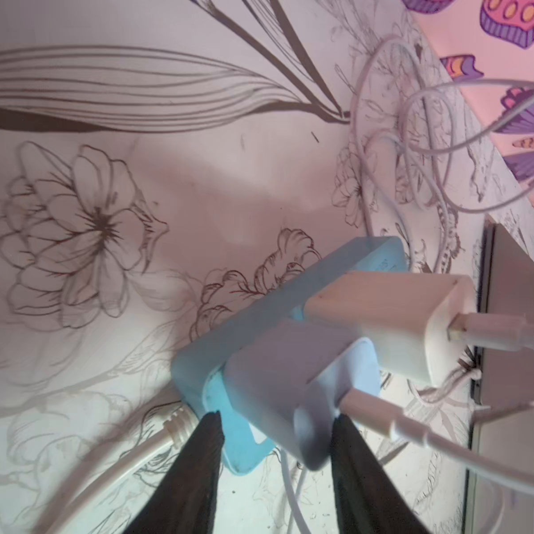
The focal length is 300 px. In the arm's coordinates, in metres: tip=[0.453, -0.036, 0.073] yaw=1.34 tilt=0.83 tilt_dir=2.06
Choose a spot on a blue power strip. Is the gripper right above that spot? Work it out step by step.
Blue power strip: pixel (200, 360)
Spot straight below the gripper: (277, 431)
Gap right in the image ≈ -0.006 m
Gap up in the image ≈ 0.014 m
Image right, in the arm's axes = (cos(yaw), sin(yaw)) = (cos(1.34), sin(1.34)) = (0.229, 0.973)
Image up, in the arm's axes = (-sin(yaw), cos(yaw)) = (-0.973, 0.229)
Move = gap right · image right + gap up · image up = -0.006 · (0.229, 0.973) + 0.014 · (-0.973, 0.229) = (-0.015, -0.003) m
New position = tip + move = (0.453, -0.036) + (-0.015, -0.003) = (0.438, -0.039) m
Distance to move = √((-0.015)² + (-0.003)²) = 0.015 m
Lined up (within 0.02 m)? 0.015 < 0.02, so yes
